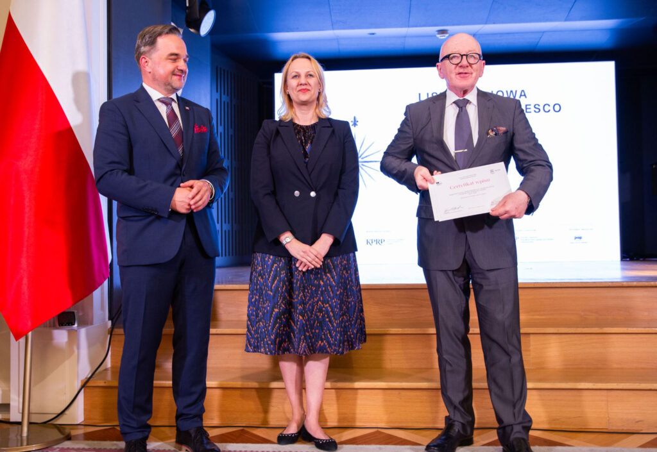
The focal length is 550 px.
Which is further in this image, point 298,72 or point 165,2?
point 165,2

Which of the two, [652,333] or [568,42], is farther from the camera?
[568,42]

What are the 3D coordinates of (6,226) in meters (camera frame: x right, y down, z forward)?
(-1.28, 0.00, 2.19)

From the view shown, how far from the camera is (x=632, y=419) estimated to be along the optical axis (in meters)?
2.31

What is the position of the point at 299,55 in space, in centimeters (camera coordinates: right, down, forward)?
(-11, -68, 221)

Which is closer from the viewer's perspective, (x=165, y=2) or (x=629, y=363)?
(x=629, y=363)

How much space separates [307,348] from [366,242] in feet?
12.4

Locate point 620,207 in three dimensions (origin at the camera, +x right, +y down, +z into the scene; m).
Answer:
(3.63, -0.23, 6.86)

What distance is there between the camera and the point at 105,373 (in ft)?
8.70

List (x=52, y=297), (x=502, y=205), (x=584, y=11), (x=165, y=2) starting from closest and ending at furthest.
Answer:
(x=502, y=205) < (x=52, y=297) < (x=165, y=2) < (x=584, y=11)

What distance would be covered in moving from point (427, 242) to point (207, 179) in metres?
0.89

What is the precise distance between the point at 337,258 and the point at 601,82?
508 centimetres

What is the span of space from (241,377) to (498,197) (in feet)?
4.71

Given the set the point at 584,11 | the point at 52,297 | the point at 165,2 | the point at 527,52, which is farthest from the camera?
the point at 527,52

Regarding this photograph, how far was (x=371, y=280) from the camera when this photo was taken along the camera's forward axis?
11.8 feet

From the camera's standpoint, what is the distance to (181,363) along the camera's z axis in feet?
6.98

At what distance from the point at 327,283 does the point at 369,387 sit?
583 mm

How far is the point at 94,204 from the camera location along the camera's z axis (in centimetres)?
242

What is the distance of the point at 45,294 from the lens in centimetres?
223

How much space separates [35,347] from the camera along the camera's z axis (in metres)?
2.59

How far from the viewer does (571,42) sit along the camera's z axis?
6.22 m

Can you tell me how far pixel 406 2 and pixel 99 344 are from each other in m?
4.07

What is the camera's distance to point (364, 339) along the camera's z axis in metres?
2.29
